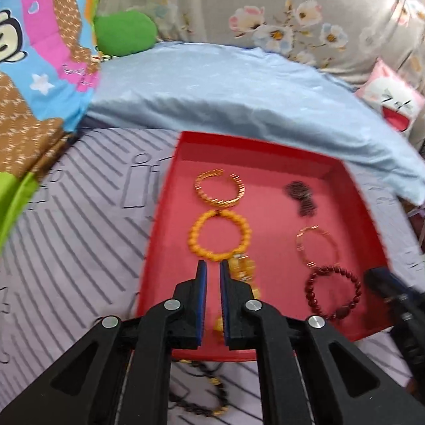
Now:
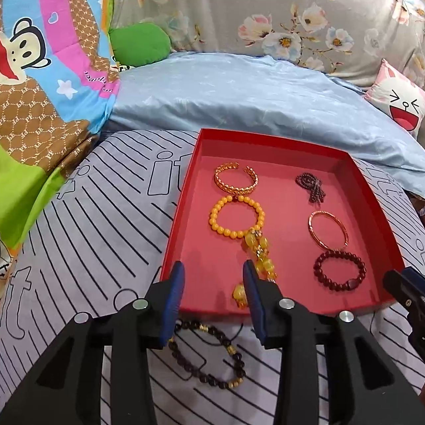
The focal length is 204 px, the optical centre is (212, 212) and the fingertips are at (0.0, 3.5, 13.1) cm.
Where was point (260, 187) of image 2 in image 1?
[246, 198]
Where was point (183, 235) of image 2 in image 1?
[160, 258]
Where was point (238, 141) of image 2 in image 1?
[222, 144]
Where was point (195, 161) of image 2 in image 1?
[175, 169]
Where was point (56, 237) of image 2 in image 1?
[29, 255]
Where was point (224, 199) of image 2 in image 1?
[206, 215]
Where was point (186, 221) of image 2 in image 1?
[164, 241]
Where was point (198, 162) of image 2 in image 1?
[178, 169]
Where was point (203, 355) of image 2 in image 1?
[186, 385]
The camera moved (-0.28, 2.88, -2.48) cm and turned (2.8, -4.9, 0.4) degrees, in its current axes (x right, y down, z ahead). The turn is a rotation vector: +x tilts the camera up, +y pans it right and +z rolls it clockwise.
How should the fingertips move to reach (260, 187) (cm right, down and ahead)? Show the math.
Match in image 1: (246, 198)
Lens distortion: small
Corrected for the turn = (246, 198) rotated by (-2.8, 4.9, -0.4) degrees = (264, 208)
Disparity in y = 208 − 187 = 21 px
Pixels from centre = 208 − 212 = -4 px
Depth = (focal length × move down − pixels from centre × move ahead) / disparity = (204 × 2.88 − (-4) × (-2.48)) / 21 = (587.52 − 9.92) / 21 = 577.6 / 21 = 27.5 cm
Right of the camera ≈ 6.6 cm
Down from the camera ≈ -3.5 cm
Offset = (right, down, depth) − fingertips = (6.6, -3.5, 27.5) − (0.0, 3.5, 13.1) = (6.6, -7.0, 14.4) cm
Between the fingers? no
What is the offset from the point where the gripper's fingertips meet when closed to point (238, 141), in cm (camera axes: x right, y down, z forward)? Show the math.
Match in image 1: (222, 144)
Lens distortion: too large to triangulate
Estimated depth ≈ 28.5 cm
Right of the camera ≈ 3.8 cm
Down from the camera ≈ -10.5 cm
Offset = (right, down, depth) − fingertips = (3.8, -10.5, 28.5) − (0.0, 3.5, 13.1) = (3.8, -14.0, 15.4) cm
Between the fingers? no
